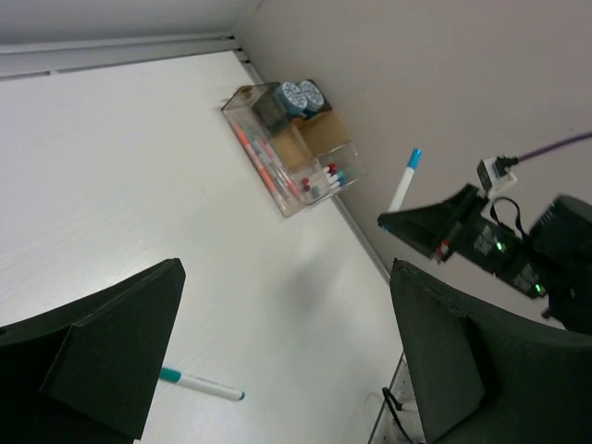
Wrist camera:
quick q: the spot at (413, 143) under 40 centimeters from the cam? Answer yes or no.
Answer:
No
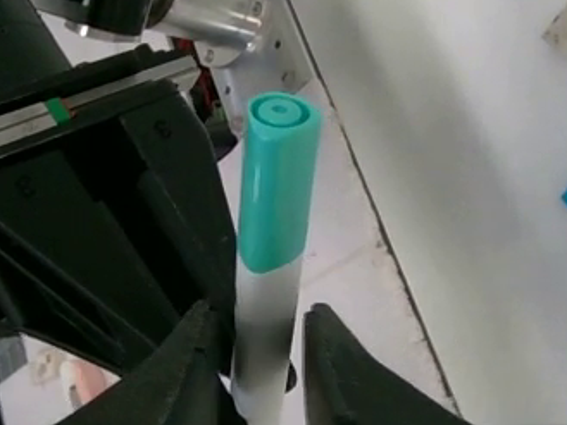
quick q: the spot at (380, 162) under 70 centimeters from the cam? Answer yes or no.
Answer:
Yes
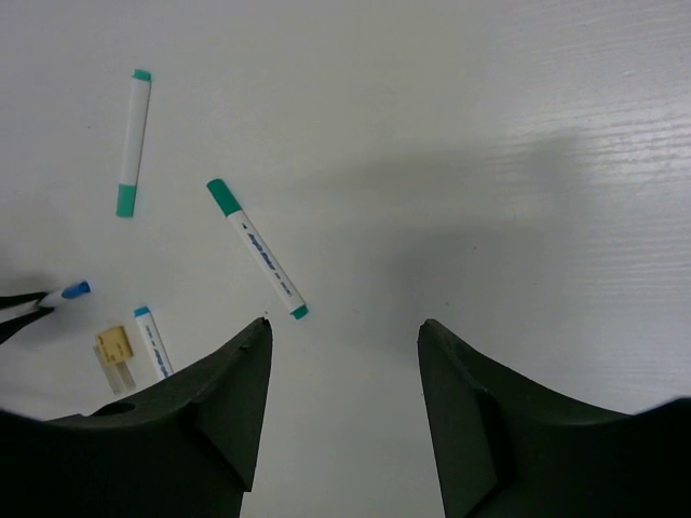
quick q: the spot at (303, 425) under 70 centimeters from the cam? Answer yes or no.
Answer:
Yes
